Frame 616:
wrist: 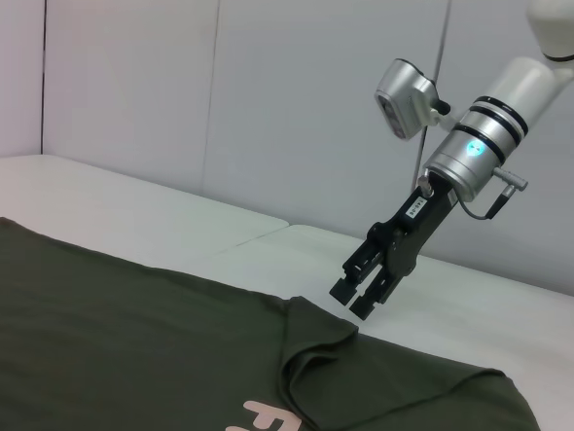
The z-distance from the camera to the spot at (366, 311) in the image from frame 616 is 0.58 m.
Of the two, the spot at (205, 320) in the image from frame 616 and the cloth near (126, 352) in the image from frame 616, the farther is the spot at (205, 320) in the image from frame 616.
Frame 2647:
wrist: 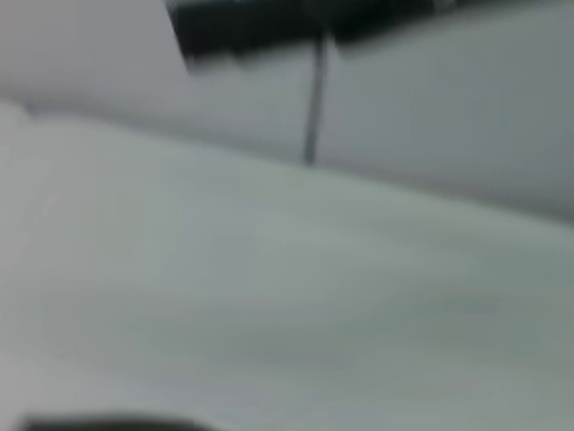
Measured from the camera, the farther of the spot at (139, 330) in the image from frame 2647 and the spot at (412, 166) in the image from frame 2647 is the spot at (412, 166) in the image from frame 2647.
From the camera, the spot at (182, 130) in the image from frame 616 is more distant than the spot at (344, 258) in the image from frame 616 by 0.21 m.
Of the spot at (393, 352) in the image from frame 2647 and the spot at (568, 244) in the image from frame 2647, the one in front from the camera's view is the spot at (393, 352) in the image from frame 2647.
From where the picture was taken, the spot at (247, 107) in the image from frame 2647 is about 0.80 m away.
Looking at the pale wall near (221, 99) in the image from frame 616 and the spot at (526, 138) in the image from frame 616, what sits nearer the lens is the spot at (526, 138) in the image from frame 616.
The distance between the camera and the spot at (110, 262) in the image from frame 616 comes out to 0.66 m.
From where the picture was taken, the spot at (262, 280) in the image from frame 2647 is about 0.63 m away.
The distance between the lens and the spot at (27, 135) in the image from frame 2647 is 0.81 m.
